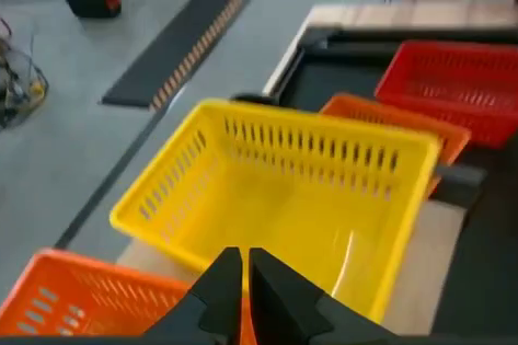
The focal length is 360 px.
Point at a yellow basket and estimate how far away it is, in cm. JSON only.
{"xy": [297, 208], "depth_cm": 24.9}
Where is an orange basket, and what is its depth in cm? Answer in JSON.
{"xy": [72, 301], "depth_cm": 21.9}
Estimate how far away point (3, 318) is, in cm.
19.1
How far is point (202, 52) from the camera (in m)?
2.359
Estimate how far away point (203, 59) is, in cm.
229.0
